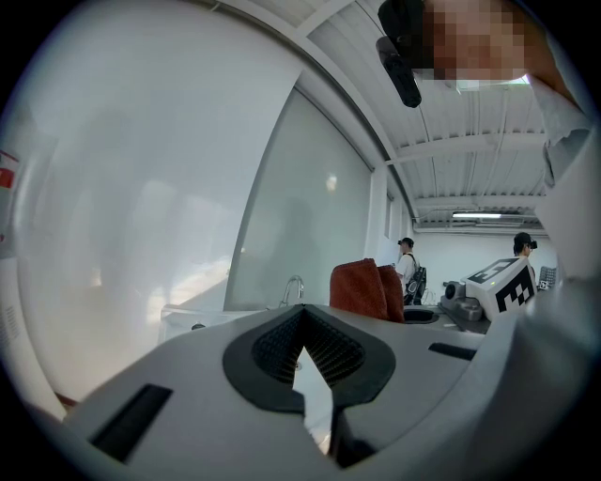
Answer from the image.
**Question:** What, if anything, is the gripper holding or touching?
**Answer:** There seems to be something pale and shiny between the gripper's dark fingers, but I can't tell what it is or whether it's being held.

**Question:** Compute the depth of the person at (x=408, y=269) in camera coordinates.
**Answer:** about 177.2 centimeters

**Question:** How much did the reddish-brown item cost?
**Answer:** I can't tell its price from the photo.

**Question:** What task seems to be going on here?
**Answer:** It isn't clear, but someone may be using a hand-held gripper near a sink with a curved faucet.

